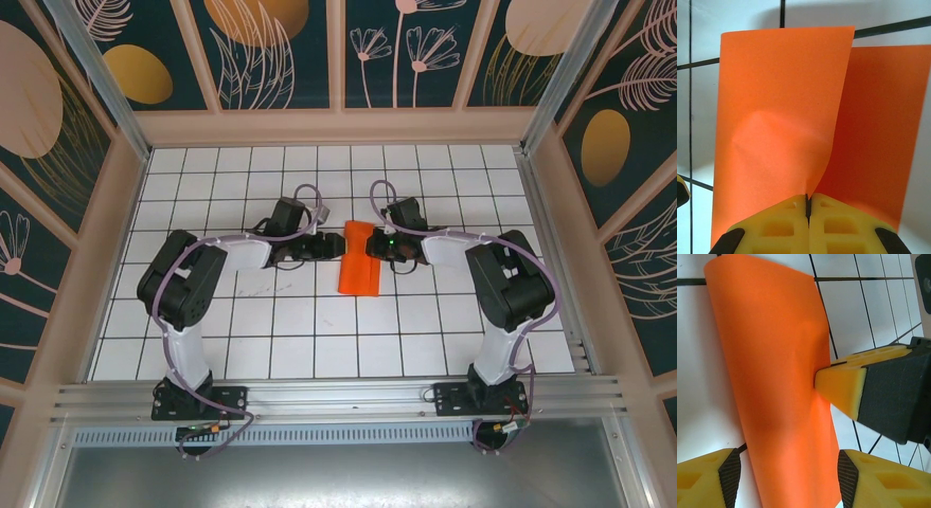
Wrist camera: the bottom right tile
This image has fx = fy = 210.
Question: Compute the lateral displacement of the sheet @ (776, 375) from the center of the fingertips.
Answer: 0.7 cm left, more or less.

Question: Which vertical adjustment, up or down in the camera picture, aims the jaws straight at the sheet @ (776, 375)?
Answer: Up in the wrist-cam view.

Question: remaining end effector advance to the sheet @ (776, 375)?
Answer: 3.7 cm along the approach axis.

